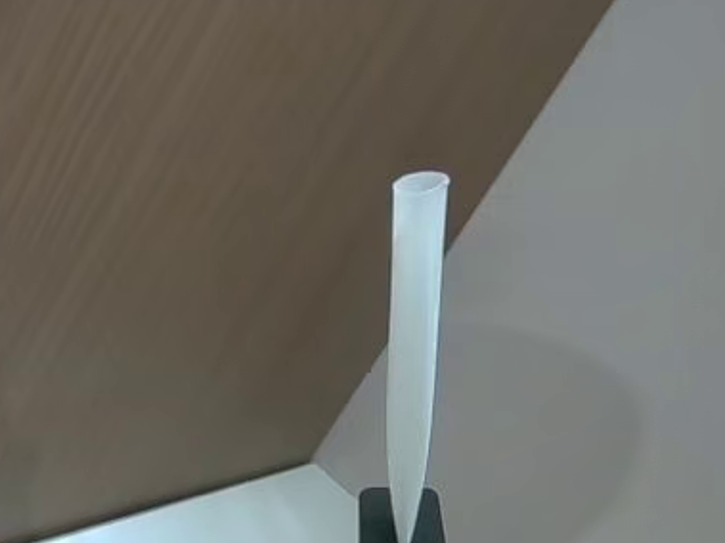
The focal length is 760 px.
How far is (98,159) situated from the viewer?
0.335m

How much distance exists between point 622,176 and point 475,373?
0.227 metres

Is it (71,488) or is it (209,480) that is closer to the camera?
(71,488)

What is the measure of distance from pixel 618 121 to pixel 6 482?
56.6 cm

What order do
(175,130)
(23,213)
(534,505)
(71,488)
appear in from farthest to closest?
(534,505) > (71,488) > (175,130) > (23,213)

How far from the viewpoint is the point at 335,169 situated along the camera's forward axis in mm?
493

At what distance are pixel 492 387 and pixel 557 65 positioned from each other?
0.297m

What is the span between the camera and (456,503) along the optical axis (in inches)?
29.04

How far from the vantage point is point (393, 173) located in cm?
55.6

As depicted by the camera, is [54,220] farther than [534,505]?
No

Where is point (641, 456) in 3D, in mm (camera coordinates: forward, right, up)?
(671, 255, -168)

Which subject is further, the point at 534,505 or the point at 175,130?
the point at 534,505

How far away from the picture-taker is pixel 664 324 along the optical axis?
2.181ft

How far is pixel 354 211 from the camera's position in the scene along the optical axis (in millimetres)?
553

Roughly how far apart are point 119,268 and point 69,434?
0.437 ft

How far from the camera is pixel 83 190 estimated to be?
33.9cm

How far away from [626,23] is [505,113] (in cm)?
14.5

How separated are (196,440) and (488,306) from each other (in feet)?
0.998

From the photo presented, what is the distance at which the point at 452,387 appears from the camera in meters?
0.737

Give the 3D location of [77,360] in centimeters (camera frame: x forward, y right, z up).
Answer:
(41.6, -15.8, -5.0)

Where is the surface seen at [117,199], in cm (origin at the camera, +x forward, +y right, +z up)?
(35.9, -11.5, 3.3)

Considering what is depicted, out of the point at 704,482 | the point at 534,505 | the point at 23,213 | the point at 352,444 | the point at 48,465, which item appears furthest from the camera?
the point at 352,444

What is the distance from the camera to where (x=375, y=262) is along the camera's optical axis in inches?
25.29
